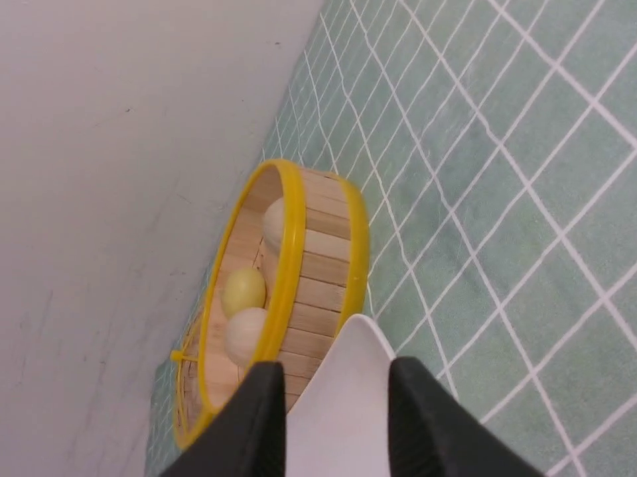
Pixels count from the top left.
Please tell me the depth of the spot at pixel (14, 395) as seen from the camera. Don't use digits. one hundred eighteen centimetres
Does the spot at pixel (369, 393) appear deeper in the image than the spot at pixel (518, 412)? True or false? true
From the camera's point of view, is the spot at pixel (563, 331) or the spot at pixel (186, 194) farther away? the spot at pixel (186, 194)
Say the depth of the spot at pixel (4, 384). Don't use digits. one hundred sixteen centimetres
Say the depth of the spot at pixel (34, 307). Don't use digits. one hundred five centimetres
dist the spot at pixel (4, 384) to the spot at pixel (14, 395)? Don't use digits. four centimetres
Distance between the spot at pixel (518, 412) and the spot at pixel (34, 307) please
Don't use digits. ninety-eight centimetres
